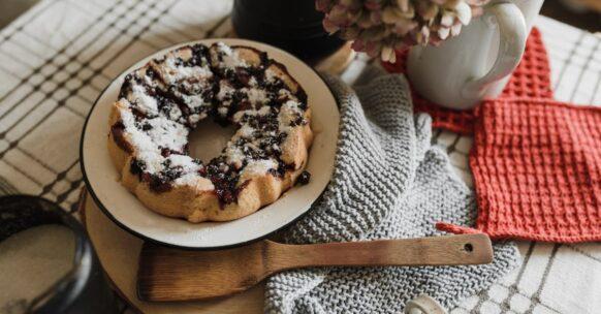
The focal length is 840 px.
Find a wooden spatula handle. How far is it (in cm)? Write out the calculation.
Position in the image: (387, 253)
Opposite edges: (270, 251), (491, 249)
Span in pixels = sqrt((491 - 270)^2 + (251 - 249)^2) = 221 px
Actual span: about 19.6 cm
Depth = focal length * actual span / span in pixels = 840 * 19.6 / 221 = 74.5 cm
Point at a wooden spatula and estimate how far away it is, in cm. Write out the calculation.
Position in the image: (283, 256)
Opposite edges: (137, 278), (487, 244)
Span in pixels = sqrt((487 - 137)^2 + (278 - 244)^2) = 352 px
Actual span: about 31.0 cm
Depth = focal length * actual span / span in pixels = 840 * 31.0 / 352 = 74.0 cm
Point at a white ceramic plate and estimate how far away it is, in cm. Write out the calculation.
Position in the image: (211, 231)
Opposite edges: (91, 192), (335, 143)
Span in pixels = sqrt((335 - 91)^2 + (192 - 143)^2) = 249 px
Actual span: about 22.3 cm
Depth = focal length * actual span / span in pixels = 840 * 22.3 / 249 = 75.2 cm
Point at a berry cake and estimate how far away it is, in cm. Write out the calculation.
Position in the image: (226, 102)
Opposite edges: (108, 139), (309, 123)
Span in pixels = sqrt((309 - 108)^2 + (139 - 123)^2) = 202 px
Actual span: about 18.5 cm
Depth = focal length * actual span / span in pixels = 840 * 18.5 / 202 = 76.9 cm
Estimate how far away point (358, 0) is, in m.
0.668
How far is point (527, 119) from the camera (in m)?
0.872
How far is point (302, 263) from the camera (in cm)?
74.4
